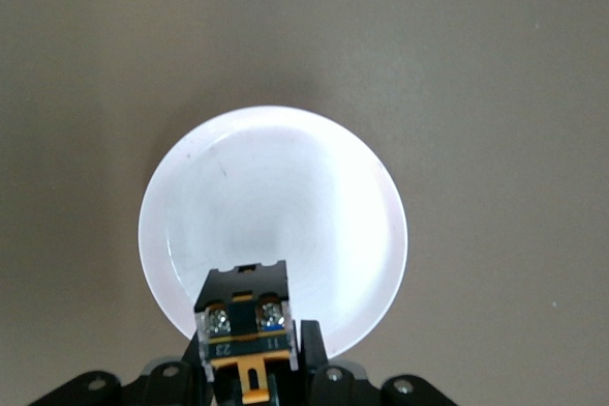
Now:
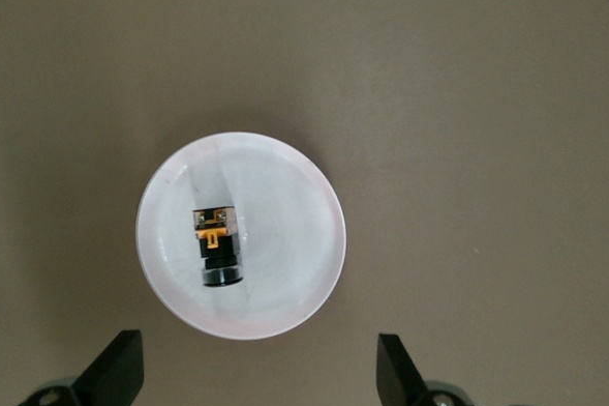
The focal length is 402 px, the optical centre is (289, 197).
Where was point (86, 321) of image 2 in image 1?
[57, 311]
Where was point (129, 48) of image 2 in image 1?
out of view
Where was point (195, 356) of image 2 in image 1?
hidden
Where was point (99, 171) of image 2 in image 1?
[102, 128]
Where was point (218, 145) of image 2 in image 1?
[262, 120]
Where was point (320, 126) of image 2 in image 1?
[393, 118]
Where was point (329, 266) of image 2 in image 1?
[374, 294]
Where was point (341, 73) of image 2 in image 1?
[433, 55]
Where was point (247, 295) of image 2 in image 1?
hidden
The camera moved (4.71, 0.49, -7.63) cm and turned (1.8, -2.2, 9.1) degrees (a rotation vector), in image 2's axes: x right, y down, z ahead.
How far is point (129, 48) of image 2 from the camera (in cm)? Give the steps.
Match in image 1: out of view, so can't triangulate
Depth by eye ≈ 35.5 cm
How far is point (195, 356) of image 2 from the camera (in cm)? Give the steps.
Match in image 1: hidden, so can't triangulate
Depth by eye ≈ 38.9 cm
